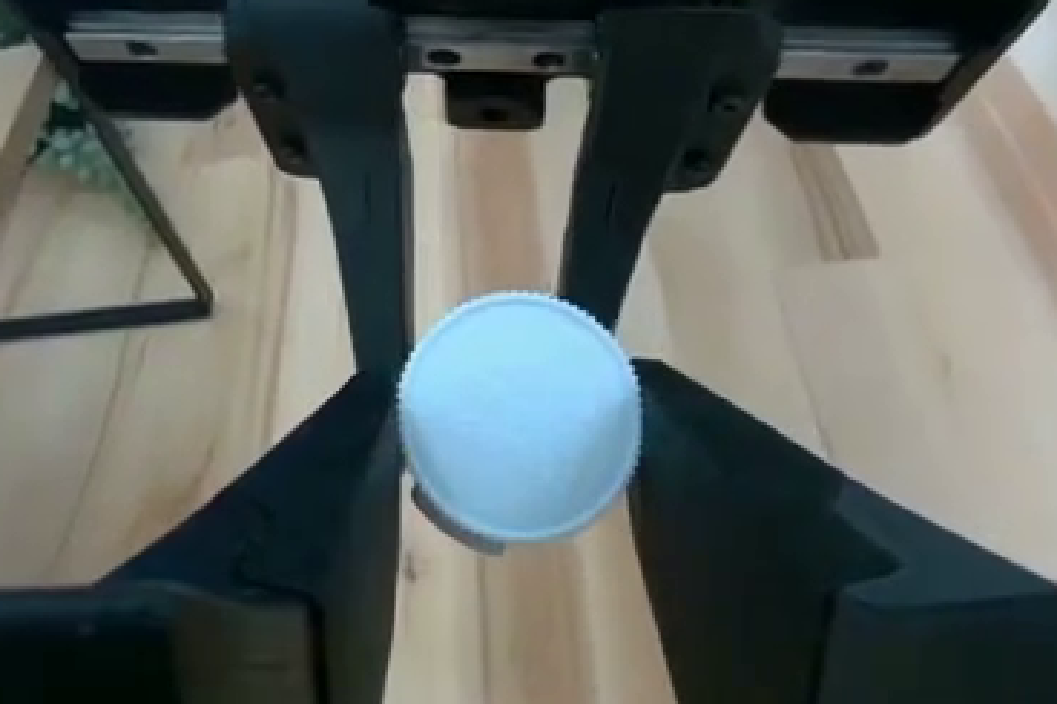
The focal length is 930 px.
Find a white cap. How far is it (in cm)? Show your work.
Pixel: (515, 386)
Endpoints: (519, 294), (519, 541)
Size in pixels = 541 - 294 = 247 px
Actual size ≈ 2.5 cm
Distance = focal length · actual size / size in pixels = 930 · 2.5 / 247 = 9.4 cm
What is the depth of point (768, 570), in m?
0.069
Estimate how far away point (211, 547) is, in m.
0.065
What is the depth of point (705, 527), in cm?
8.0
